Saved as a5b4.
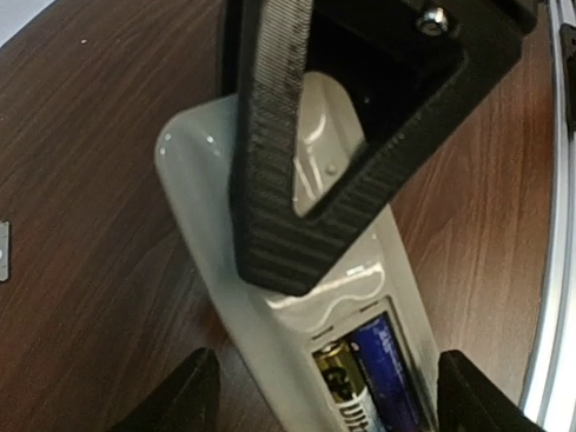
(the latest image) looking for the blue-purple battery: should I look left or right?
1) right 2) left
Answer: 1
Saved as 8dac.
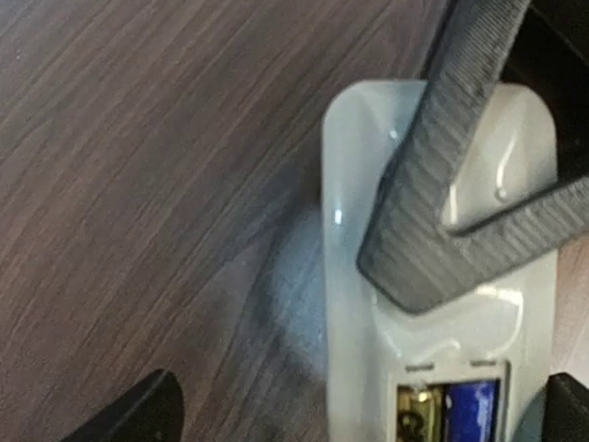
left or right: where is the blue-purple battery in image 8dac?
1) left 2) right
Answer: 2
